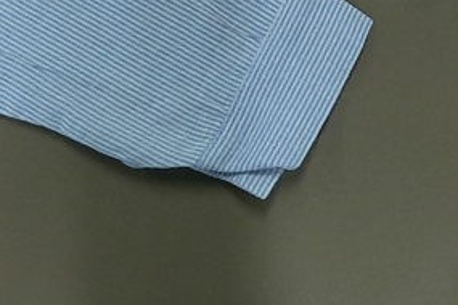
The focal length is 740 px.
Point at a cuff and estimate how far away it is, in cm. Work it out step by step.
Location: (310, 47)
Edge pixels: (248, 73), (326, 114)
Apparent size = sqrt((326 - 248)**2 + (114 - 73)**2) = 88 px
Real size ~ 4.3 cm
Depth = focal length * real size / apparent size = 740 * 4.3 / 88 = 36.2 cm
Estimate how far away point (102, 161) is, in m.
0.369
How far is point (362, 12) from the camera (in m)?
0.356
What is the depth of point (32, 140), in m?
0.370
